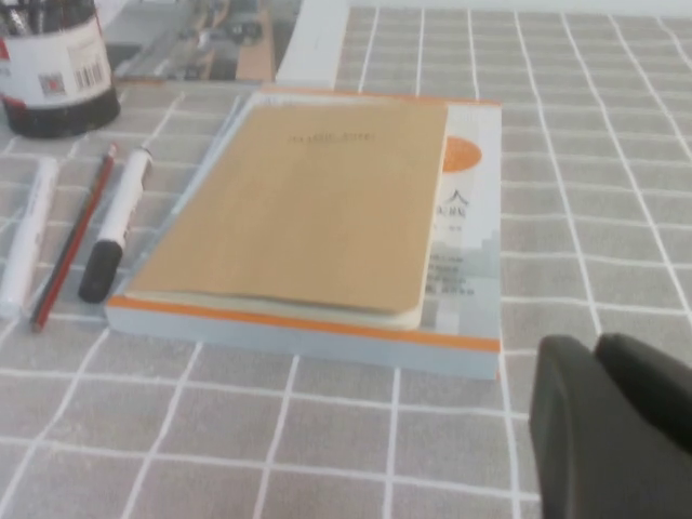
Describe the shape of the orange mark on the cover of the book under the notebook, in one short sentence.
It is a round, oval-looking spot.

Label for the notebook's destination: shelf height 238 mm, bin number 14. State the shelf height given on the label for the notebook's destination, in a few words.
238 mm

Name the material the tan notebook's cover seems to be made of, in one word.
Paper

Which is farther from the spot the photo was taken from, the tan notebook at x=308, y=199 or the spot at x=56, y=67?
The spot at x=56, y=67

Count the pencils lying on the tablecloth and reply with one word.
One

